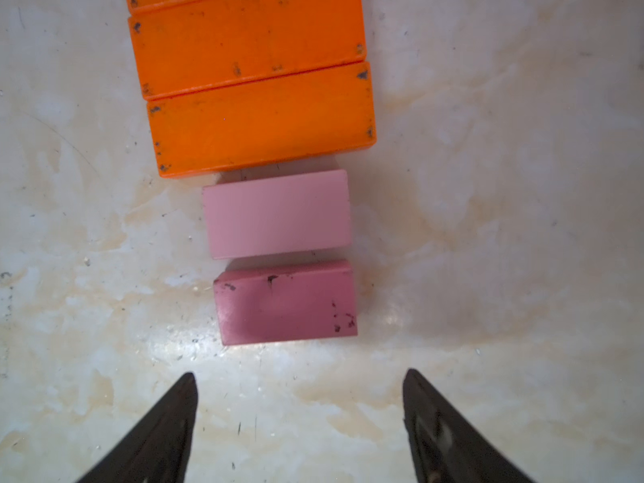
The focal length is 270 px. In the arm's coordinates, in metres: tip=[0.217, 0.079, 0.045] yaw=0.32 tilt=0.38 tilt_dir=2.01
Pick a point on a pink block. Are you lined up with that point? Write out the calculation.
Pink block: pixel (277, 304)
Where the gripper would land: (298, 340)
Gap right in the picture ≈ -0.009 m
Gap up in the picture ≈ 0.022 m
Picture right, in the arm's axes = (cos(yaw), sin(yaw)) = (cos(0.32), sin(0.32)) = (0.949, 0.315)
Picture up, in the arm's axes = (-sin(yaw), cos(yaw)) = (-0.315, 0.949)
Move = gap right × picture right + gap up × picture up = -0.009 × (0.949, 0.315) + 0.022 × (-0.315, 0.949) = (-0.015, 0.018) m
Goal = tip + move = (0.217, 0.079) + (-0.015, 0.018) = (0.202, 0.097) m
Length of the move = √((-0.015)² + 0.018²) = 0.023 m
Lined up (within 0.02 m)? 0.023 ≥ 0.02, so no
